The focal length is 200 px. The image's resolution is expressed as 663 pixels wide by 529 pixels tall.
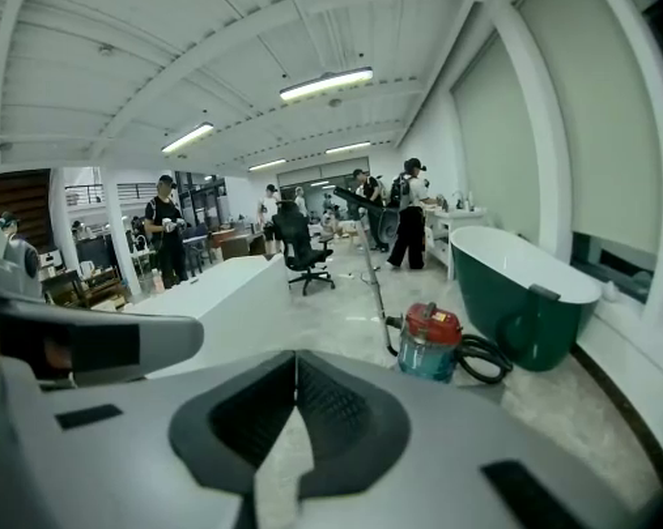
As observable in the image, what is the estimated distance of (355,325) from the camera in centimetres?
167.1

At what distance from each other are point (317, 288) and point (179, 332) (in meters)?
2.462

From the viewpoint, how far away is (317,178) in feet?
16.281

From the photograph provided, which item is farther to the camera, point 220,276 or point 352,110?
point 352,110

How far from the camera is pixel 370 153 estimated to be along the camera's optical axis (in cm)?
482.4

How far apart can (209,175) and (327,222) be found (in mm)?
3727

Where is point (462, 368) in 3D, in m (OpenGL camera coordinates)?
(0.798, -0.627, -1.046)

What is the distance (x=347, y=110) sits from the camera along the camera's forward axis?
335.3 cm

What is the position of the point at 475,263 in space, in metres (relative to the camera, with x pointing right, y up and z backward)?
(0.999, -0.003, -1.258)

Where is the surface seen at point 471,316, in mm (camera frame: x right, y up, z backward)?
(1118, -420, -1438)

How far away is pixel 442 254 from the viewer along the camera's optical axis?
2442mm

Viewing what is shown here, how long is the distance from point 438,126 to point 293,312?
3.608 metres

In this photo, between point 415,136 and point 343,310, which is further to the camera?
point 415,136

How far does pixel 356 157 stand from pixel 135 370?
5.635 metres

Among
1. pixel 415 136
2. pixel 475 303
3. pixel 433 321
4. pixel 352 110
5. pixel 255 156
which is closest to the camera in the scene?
pixel 433 321

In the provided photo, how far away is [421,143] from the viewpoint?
3631 millimetres

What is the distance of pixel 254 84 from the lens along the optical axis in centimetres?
193.8

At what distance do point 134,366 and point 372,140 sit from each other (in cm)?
576.8

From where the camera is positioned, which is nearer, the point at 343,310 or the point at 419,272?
the point at 343,310

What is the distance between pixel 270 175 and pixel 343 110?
8.519ft

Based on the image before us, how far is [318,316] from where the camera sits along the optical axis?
1869 millimetres

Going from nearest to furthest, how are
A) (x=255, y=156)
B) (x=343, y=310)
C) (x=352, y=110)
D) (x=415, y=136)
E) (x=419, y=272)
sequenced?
1. (x=343, y=310)
2. (x=419, y=272)
3. (x=352, y=110)
4. (x=415, y=136)
5. (x=255, y=156)

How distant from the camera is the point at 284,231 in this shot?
220.7 centimetres
